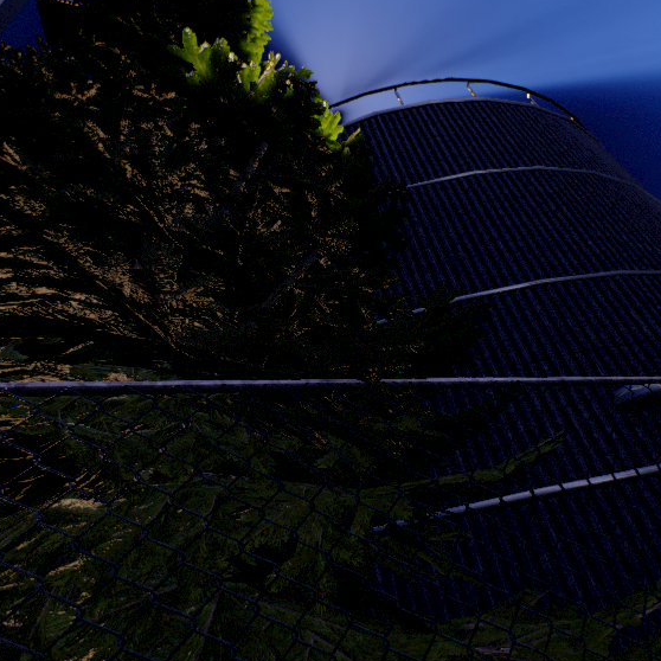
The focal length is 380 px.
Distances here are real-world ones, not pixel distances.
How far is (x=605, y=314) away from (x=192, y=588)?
6.88m

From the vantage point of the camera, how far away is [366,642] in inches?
79.6

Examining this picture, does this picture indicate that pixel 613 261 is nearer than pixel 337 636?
No

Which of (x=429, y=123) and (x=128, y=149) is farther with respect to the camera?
(x=429, y=123)

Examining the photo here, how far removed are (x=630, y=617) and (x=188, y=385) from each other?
1.89 meters

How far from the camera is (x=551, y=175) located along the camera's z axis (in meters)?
8.21

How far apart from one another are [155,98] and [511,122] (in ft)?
32.3

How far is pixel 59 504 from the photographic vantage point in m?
2.46

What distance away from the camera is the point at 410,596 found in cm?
473

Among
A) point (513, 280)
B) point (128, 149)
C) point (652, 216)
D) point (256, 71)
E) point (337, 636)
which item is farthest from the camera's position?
point (652, 216)

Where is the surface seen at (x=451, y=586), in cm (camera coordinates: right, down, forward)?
(146, 308, 460)

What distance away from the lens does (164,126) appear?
2.39 m

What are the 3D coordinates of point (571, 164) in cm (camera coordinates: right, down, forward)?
(558, -386, 872)

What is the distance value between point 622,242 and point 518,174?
2.45 metres

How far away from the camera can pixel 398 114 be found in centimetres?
966

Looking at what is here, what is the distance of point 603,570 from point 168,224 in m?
5.62

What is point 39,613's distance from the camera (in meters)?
2.05

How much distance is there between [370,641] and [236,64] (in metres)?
3.52

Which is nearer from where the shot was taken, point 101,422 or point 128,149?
point 128,149

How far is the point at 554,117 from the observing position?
1047 cm

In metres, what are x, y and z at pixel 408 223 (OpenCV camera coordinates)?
(1.56, -2.18, 7.63)

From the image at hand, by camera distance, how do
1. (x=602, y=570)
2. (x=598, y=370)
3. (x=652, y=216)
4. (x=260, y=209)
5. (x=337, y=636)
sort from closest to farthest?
(x=260, y=209), (x=337, y=636), (x=602, y=570), (x=598, y=370), (x=652, y=216)

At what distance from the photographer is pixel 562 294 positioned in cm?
631
